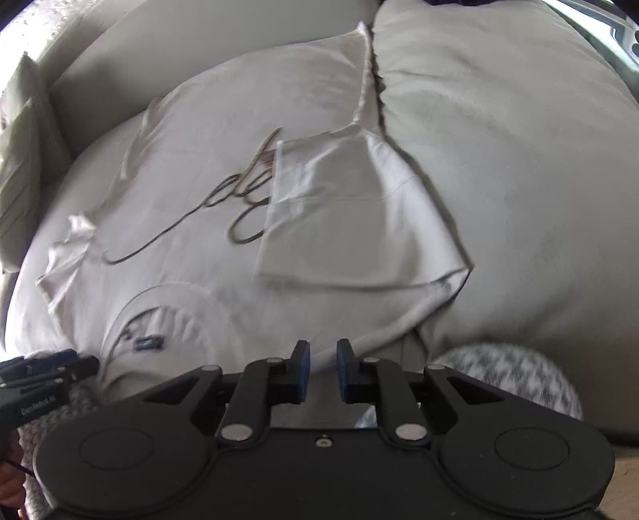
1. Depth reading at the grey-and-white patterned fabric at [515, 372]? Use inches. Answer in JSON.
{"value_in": 4.3}
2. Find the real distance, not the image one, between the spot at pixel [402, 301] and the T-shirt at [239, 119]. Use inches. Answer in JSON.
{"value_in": 12.3}
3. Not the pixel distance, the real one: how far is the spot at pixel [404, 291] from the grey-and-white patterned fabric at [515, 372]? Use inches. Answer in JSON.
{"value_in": 3.5}
